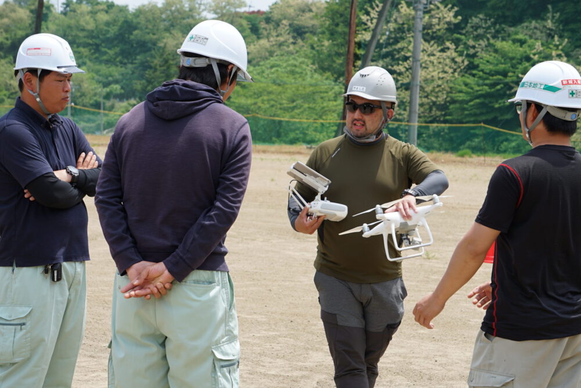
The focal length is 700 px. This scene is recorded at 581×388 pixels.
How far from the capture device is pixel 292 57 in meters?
67.0

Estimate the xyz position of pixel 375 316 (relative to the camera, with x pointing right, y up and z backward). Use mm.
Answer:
(537, -773, -4391)

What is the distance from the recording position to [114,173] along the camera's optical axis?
3.38m

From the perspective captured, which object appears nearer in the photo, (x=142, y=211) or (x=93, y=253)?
(x=142, y=211)

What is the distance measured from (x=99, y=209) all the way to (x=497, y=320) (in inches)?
76.3

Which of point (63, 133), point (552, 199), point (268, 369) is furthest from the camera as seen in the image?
point (268, 369)

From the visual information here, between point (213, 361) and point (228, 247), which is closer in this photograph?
point (213, 361)

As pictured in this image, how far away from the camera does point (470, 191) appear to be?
2014 centimetres

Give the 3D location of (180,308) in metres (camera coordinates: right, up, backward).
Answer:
(-0.50, -0.53, -3.21)

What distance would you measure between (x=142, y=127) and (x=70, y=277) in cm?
130

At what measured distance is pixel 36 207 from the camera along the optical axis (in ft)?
13.2

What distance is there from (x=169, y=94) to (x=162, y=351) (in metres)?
1.21

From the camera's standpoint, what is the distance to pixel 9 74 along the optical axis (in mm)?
64000

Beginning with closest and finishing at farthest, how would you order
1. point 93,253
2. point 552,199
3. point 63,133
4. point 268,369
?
point 552,199 → point 63,133 → point 268,369 → point 93,253

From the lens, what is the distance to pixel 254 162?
1129 inches

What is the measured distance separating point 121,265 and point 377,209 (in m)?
1.36

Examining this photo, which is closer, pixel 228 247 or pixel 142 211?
pixel 142 211

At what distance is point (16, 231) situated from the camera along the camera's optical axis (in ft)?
13.1

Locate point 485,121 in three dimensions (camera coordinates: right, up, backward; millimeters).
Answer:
(13433, 5005, -47969)

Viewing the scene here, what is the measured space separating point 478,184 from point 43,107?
64.9 feet

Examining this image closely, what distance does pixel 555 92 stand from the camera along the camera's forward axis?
3.17 metres

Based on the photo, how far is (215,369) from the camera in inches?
125

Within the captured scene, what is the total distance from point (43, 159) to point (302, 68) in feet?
199
